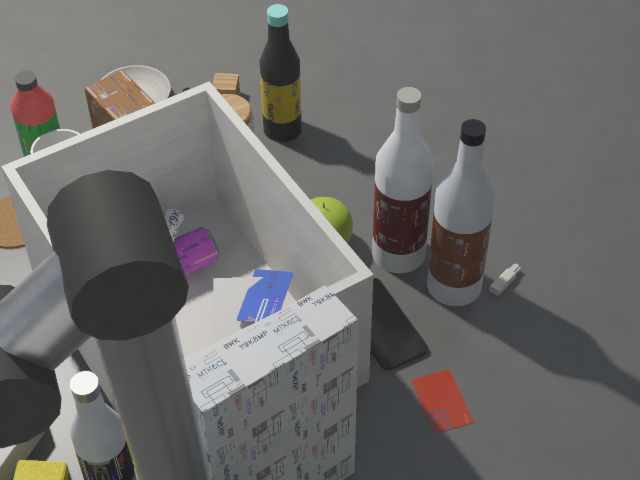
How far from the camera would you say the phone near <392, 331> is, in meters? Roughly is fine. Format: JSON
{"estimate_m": 1.6}
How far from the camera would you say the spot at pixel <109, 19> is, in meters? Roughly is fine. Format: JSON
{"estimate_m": 2.1}
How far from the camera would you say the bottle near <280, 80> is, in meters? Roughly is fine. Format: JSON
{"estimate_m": 1.8}
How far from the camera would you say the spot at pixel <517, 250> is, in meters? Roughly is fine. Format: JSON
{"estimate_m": 1.7}
